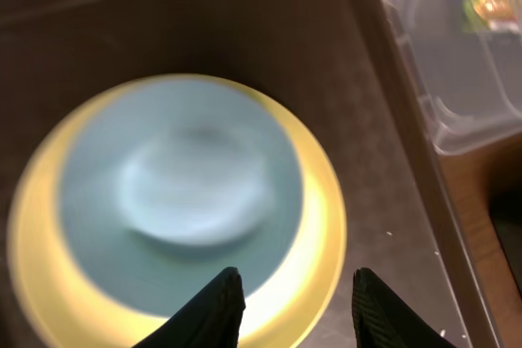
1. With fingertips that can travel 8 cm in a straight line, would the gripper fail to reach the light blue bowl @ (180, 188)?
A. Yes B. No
A
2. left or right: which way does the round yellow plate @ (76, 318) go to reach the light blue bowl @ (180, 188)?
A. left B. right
B
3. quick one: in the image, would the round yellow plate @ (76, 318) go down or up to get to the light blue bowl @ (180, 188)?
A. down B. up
B
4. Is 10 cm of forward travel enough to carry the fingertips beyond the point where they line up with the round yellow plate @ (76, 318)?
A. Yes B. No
A
